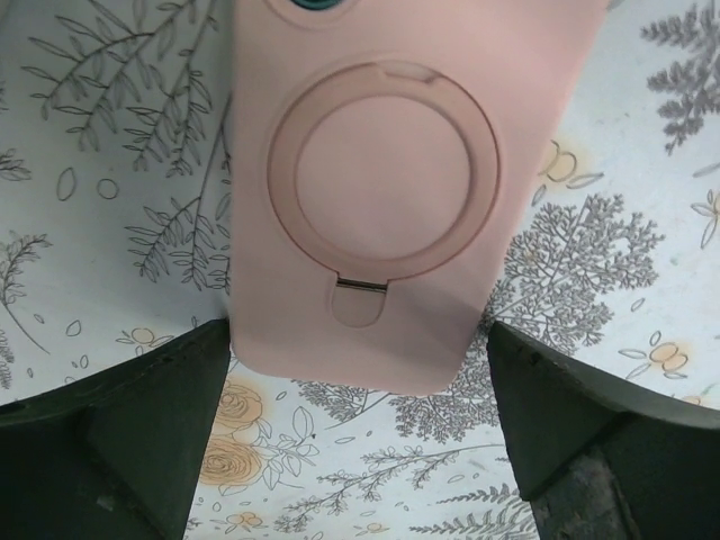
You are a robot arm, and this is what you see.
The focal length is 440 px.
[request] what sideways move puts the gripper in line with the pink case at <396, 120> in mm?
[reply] 10 mm to the right.
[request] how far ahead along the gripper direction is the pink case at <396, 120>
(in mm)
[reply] 11 mm.
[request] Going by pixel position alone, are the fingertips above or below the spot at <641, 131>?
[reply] Below.
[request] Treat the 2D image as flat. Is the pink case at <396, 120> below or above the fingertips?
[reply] Above.
